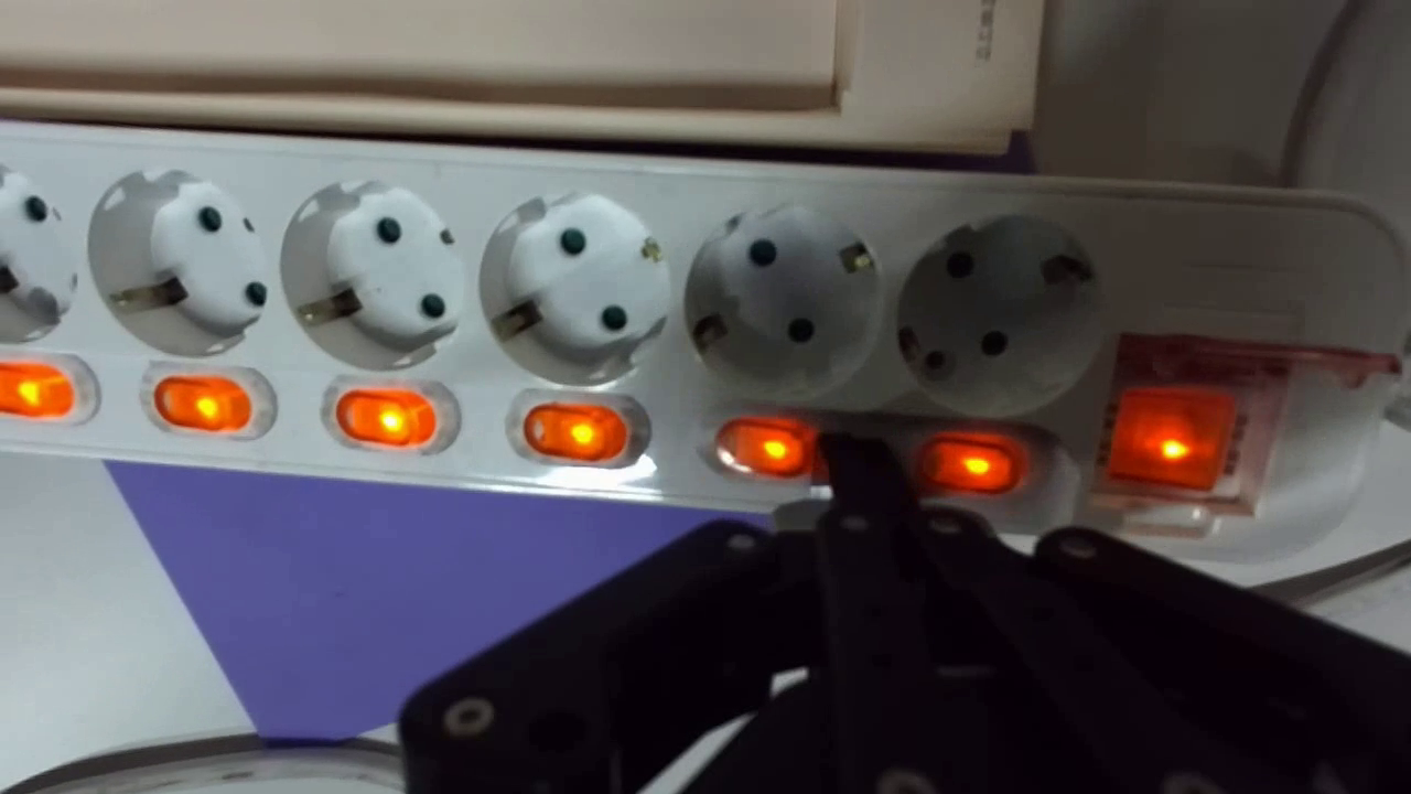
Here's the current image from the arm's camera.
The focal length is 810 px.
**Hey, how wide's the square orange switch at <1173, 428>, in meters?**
0.023 m.

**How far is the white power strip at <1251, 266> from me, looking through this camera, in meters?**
0.152 m.

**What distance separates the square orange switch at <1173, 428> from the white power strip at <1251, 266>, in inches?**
1.3 in.

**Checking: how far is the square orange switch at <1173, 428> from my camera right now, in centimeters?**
16.3 cm.

